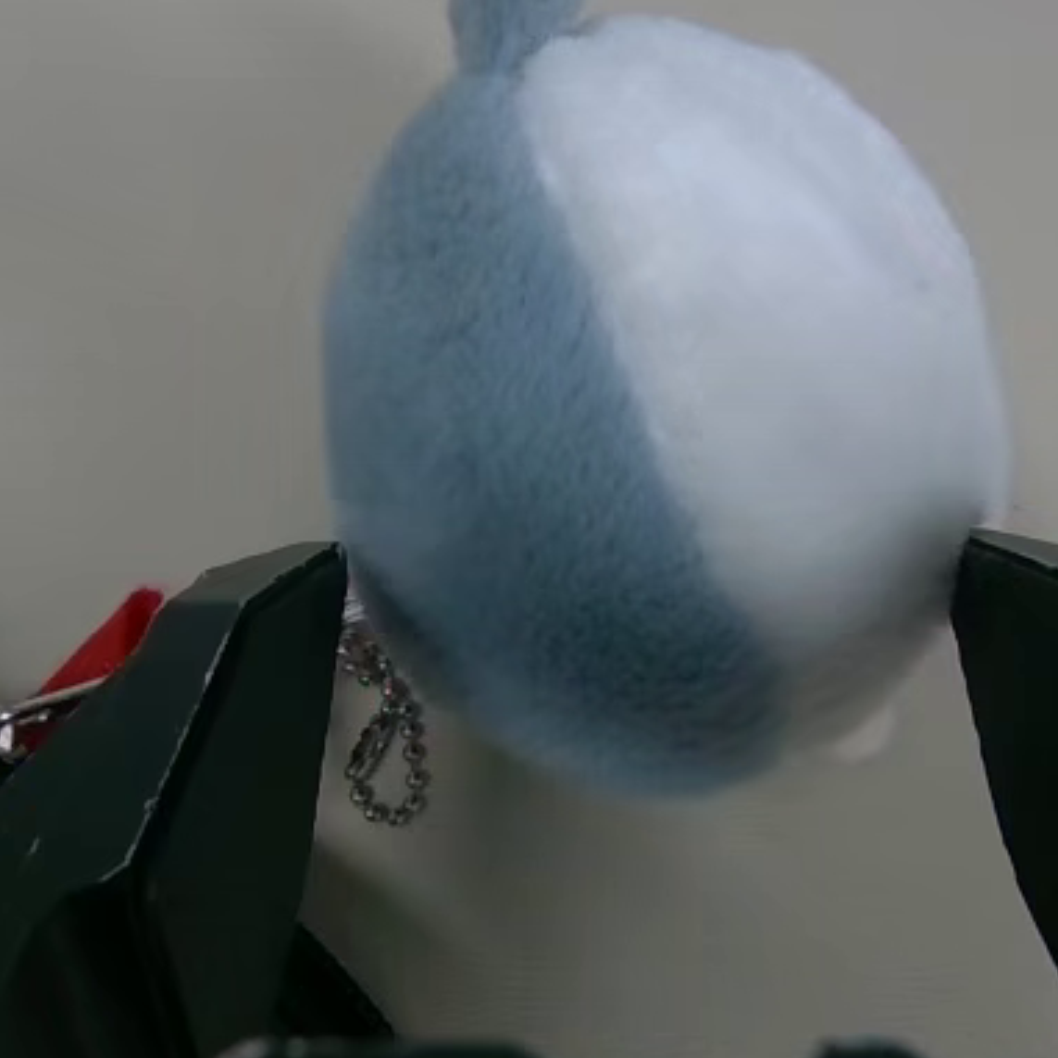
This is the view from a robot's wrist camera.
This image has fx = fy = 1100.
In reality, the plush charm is 0.062 metres wide.
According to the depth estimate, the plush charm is 0.082 metres from the camera.
